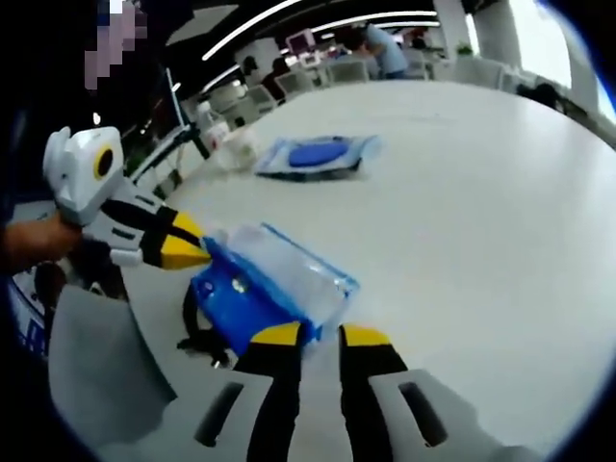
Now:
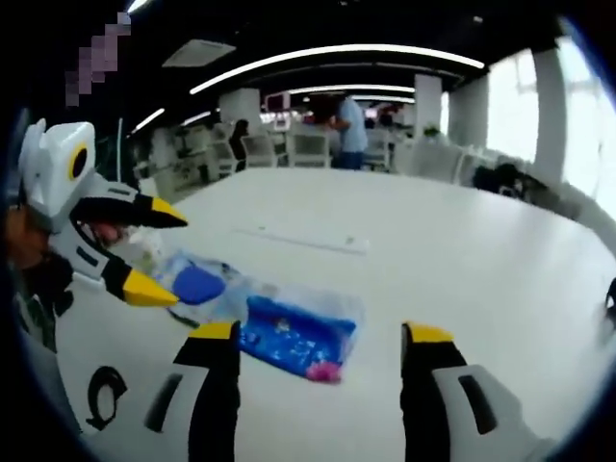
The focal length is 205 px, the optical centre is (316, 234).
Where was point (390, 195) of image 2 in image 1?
[451, 93]
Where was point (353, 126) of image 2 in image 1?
[388, 48]
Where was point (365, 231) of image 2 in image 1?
[445, 111]
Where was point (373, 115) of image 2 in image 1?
[400, 40]
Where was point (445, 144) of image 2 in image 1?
[482, 61]
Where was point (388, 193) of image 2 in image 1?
[449, 92]
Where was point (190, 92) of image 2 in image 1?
[202, 59]
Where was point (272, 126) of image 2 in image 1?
[302, 65]
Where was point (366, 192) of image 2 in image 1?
[429, 90]
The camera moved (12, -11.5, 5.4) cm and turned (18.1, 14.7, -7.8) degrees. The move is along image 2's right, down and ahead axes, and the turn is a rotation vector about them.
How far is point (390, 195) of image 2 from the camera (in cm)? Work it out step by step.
In image 1: (451, 93)
Lens distortion: too large to triangulate
Depth by eye: about 60.1 cm
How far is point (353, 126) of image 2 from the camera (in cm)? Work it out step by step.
In image 1: (388, 48)
Lens distortion: too large to triangulate
Depth by eye: about 217.3 cm
